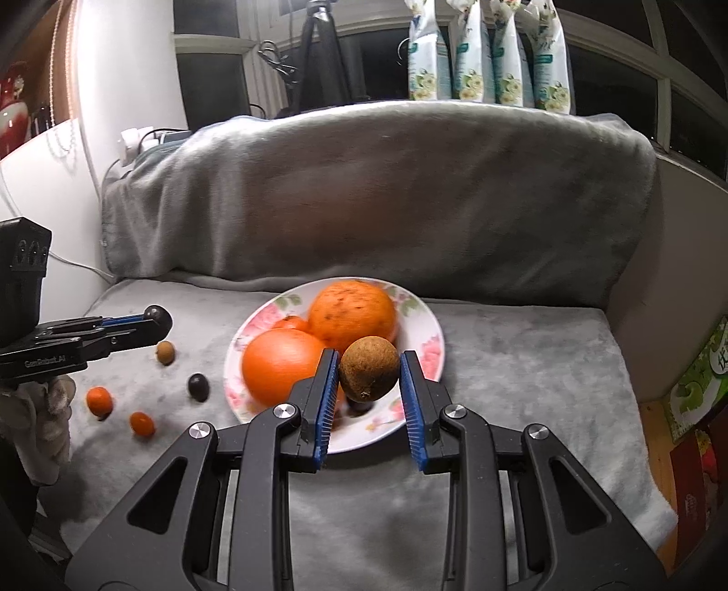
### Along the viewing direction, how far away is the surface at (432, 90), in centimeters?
~30.3 cm

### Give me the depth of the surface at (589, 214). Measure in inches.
~7.4 in

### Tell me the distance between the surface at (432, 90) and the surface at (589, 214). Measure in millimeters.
~257 mm

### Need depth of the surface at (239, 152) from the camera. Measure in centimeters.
~23.9 cm

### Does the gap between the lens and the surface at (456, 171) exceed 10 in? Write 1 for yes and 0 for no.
0

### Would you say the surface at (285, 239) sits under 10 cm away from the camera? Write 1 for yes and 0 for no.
0

